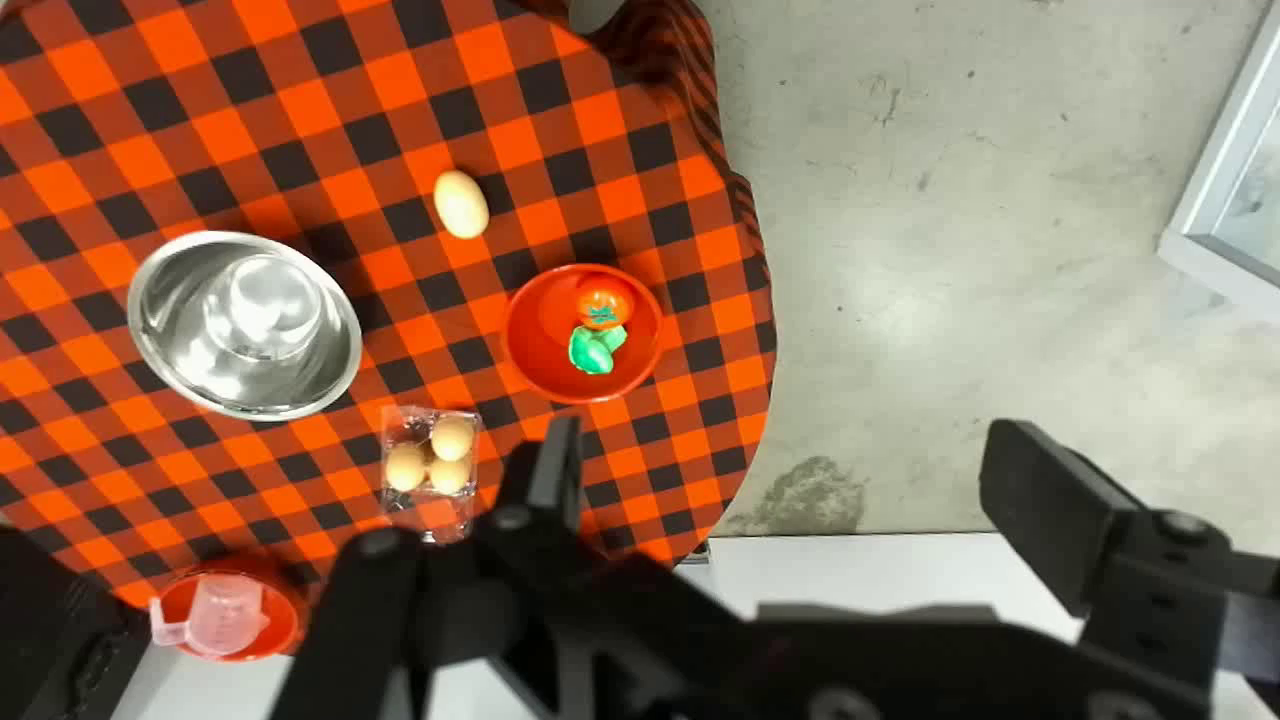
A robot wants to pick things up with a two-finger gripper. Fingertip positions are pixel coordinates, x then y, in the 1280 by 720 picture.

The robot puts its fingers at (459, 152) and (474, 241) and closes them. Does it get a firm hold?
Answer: Yes

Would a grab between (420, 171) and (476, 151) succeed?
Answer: No

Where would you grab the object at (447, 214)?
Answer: [[431, 207], [496, 189]]

